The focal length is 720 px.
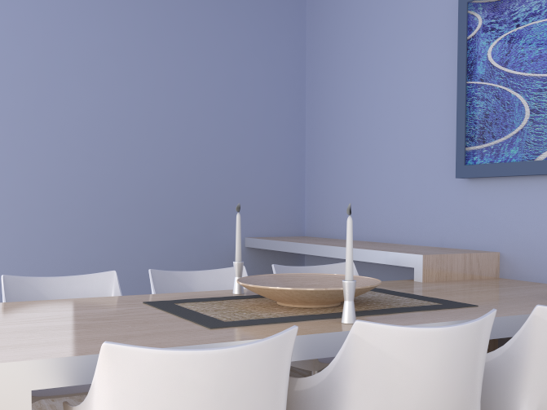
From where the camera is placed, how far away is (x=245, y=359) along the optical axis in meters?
1.48

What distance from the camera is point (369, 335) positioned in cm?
168

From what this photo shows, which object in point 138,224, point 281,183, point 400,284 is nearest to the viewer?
point 400,284

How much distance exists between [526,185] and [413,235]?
2.73 feet

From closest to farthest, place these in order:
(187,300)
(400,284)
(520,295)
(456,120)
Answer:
(187,300)
(520,295)
(400,284)
(456,120)

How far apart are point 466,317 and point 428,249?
4.53ft

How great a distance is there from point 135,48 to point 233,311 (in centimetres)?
263

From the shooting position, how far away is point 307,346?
1.89 metres

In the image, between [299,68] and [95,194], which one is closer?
[95,194]

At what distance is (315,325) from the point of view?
2034 mm

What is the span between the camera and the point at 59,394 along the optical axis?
2.47 metres

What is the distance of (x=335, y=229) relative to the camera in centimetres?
467

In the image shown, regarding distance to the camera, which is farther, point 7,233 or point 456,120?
point 7,233

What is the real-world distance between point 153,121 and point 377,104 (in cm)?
137

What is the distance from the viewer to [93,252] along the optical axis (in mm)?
4335

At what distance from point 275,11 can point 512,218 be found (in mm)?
2342

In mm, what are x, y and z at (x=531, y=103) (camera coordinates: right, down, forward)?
(1119, -441, 3166)

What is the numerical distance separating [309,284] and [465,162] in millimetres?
1281

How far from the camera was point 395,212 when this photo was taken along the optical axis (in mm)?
4113

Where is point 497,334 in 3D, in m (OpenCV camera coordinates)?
(0.69, 0.40, 2.21)

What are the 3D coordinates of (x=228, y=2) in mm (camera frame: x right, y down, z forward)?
(-290, -1307, 4749)

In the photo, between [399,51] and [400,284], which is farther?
[399,51]

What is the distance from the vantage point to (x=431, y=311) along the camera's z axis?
2.31 metres
